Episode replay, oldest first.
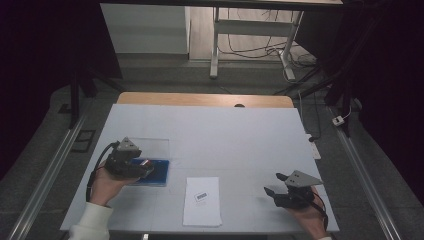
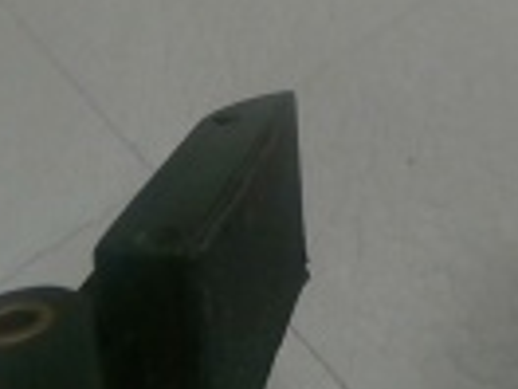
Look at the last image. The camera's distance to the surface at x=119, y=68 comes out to 16.7 centimeters.
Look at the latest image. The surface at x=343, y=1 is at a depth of 17.0 centimeters.
